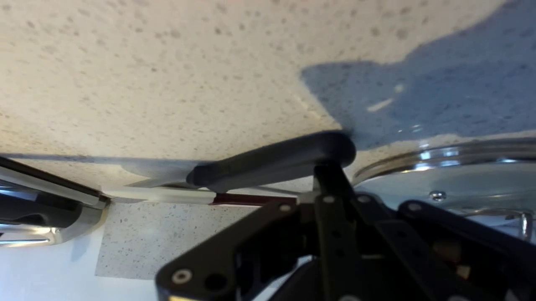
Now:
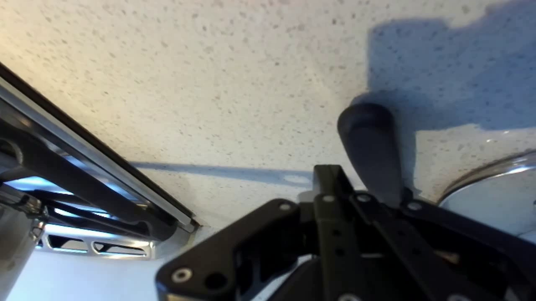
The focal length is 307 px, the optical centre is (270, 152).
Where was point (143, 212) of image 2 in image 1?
[33, 204]
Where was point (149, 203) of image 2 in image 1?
[37, 192]
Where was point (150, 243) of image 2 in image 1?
[52, 229]
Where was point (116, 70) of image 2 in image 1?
out of view
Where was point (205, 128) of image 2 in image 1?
[85, 126]
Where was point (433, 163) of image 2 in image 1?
hidden
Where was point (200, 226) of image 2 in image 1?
[112, 200]
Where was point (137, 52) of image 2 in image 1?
out of view
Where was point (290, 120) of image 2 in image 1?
[189, 121]
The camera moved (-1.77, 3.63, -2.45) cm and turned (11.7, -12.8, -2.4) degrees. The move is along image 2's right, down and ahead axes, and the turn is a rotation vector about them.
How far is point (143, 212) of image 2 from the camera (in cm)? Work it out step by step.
In image 1: (33, 204)
Lens distortion: small
With the camera's turn undone = (33, 204) rotated by (-11.7, 12.8, 2.4) degrees = (116, 252)
Parallax in y = 252 - 212 = 40 px
Pixels from centre = 252 - 152 = 100 px
Depth = (focal length · move down - pixels from centre · move ahead) / parallax = (307 · 3.63 - 100 · (-2.45)) / 40 = (1114.41 - (-245)) / 40 = 1359.41 / 40 = 34.0 cm
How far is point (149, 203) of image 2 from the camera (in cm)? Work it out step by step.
In image 1: (37, 192)
Lens distortion: small
With the camera's turn undone = (37, 192) rotated by (-11.7, 12.8, 2.4) degrees = (121, 241)
Parallax in y = 241 - 203 = 38 px
Pixels from centre = 241 - 152 = 89 px
Depth = (focal length · move down - pixels from centre · move ahead) / parallax = (307 · 3.63 - 89 · (-2.45)) / 38 = (1114.41 - (-218.05)) / 38 = 1332.46 / 38 = 35.1 cm
